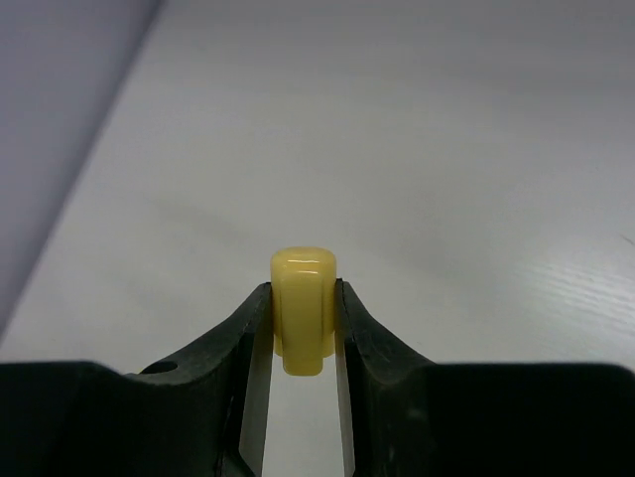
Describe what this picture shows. A black two-fingered gripper holds a small, rounded yellow object between its fingertips in front of a blurry, plain grey surface.
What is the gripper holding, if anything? A small, rounded yellow object
How far does the small yellow cap near (302, 299) sit from the surface at (490, 242)? A rough figure will do. Tell me briefly. About 0.22 metres, straight-line.
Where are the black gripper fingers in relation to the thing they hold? The fingers are on either side of it, with the held object between their tips.
From where the camera sits, does the surface at (284, 214) lie nearer than the small yellow cap near (302, 299)? (yes/no) no
